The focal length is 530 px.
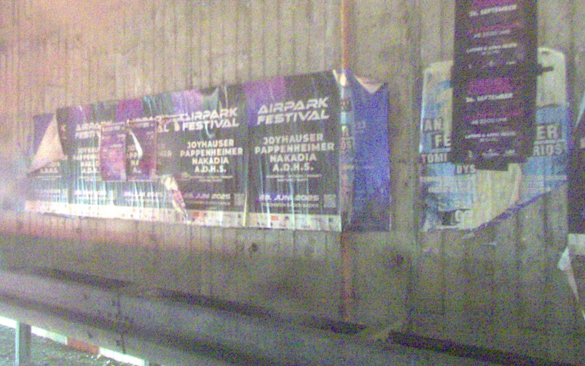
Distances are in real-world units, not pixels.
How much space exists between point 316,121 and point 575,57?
3.80ft

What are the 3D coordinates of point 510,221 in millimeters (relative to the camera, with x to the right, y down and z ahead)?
(909, 157, 2459)

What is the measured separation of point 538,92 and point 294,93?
1143 millimetres

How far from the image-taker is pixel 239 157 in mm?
3153

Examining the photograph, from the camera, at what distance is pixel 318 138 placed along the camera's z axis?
114 inches

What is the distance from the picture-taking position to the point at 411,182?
2709 millimetres

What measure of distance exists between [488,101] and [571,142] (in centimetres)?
35

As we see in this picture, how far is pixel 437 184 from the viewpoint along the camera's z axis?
260 centimetres

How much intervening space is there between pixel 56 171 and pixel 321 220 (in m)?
2.34

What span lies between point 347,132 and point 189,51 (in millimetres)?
1214

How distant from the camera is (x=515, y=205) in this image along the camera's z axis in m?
2.46

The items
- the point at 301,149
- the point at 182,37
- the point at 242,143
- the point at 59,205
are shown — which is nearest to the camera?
the point at 301,149

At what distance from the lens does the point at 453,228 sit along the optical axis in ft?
8.36

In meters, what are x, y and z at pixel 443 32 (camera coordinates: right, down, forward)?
(0.68, -0.68, 2.60)

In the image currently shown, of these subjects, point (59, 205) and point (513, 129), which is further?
point (59, 205)

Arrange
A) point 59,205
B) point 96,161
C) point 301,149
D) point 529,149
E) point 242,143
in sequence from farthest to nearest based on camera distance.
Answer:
point 59,205 → point 96,161 → point 242,143 → point 301,149 → point 529,149

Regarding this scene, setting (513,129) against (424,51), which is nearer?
(513,129)

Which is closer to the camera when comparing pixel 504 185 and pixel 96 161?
pixel 504 185

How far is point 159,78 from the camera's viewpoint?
349cm

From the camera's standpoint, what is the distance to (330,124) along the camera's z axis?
2.87 meters

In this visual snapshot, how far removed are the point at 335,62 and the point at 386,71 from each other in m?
0.27

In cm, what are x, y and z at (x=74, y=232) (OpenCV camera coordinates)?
(-168, 37, 389)

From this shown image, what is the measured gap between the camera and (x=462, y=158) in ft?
8.33
